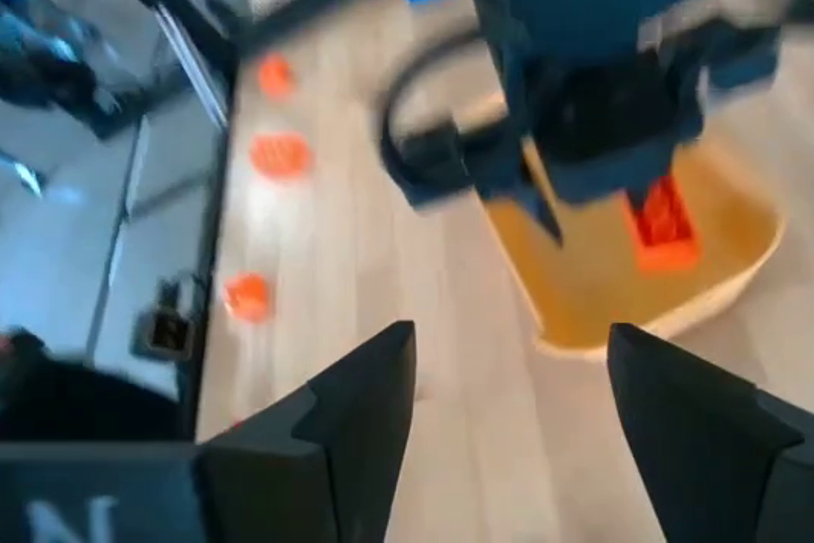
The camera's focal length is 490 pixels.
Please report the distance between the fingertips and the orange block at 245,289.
approximately 17.5 inches
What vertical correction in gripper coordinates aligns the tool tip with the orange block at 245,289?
down 5.6 inches
